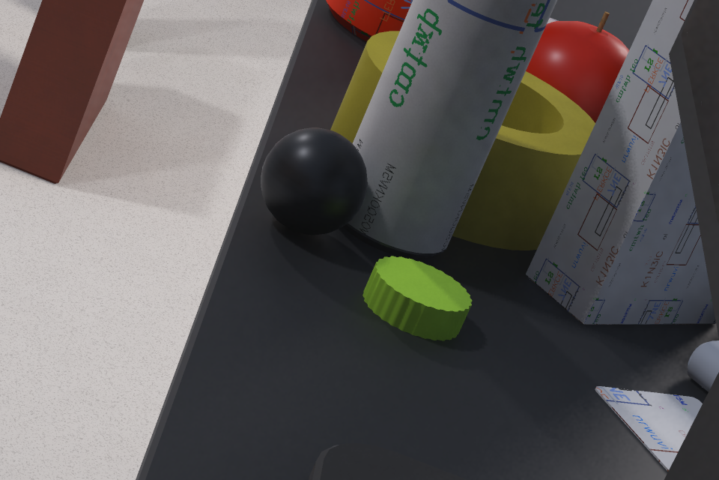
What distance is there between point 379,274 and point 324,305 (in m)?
0.03

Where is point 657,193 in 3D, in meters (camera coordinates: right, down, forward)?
(0.121, -0.019, 0.960)

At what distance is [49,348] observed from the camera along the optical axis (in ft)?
7.54

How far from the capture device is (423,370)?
0.88m

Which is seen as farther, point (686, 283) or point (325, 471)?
point (686, 283)

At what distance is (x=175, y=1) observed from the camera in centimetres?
337.2

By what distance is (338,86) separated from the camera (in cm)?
112.8

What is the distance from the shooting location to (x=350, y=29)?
1209mm

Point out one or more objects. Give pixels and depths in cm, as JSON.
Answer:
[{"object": "ball", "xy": [314, 181], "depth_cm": 92.5}]

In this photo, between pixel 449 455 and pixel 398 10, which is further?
pixel 398 10

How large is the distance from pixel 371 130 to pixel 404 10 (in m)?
0.24

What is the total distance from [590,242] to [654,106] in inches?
2.52

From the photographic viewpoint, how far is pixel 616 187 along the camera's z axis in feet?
3.17

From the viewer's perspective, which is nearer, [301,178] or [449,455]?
[449,455]

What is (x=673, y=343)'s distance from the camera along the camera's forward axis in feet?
3.28

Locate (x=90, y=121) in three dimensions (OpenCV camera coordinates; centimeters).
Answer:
(-31.5, -13.9, 276.9)

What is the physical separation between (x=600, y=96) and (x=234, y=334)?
333mm

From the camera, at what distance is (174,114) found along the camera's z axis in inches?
117.33
